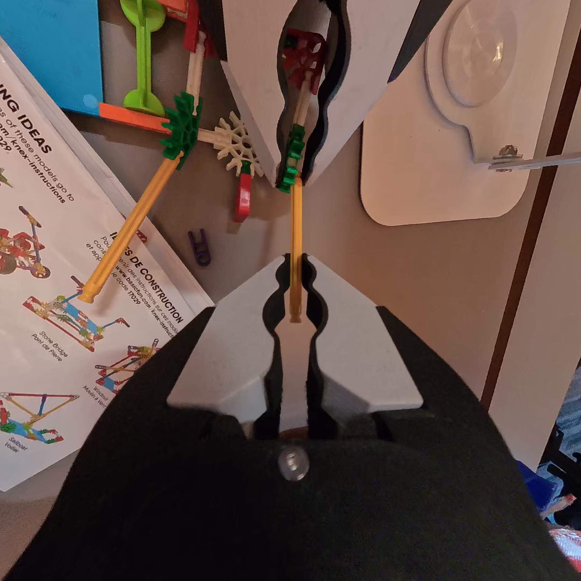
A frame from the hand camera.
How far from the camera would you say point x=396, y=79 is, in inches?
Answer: ~6.7 inches
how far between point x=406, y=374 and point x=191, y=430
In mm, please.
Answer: ~55 millimeters
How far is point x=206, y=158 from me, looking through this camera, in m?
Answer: ~0.158 meters
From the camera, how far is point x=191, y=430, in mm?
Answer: ~60 millimeters
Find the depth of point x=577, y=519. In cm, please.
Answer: ~167.6 centimeters
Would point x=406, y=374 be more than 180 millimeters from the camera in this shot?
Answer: No
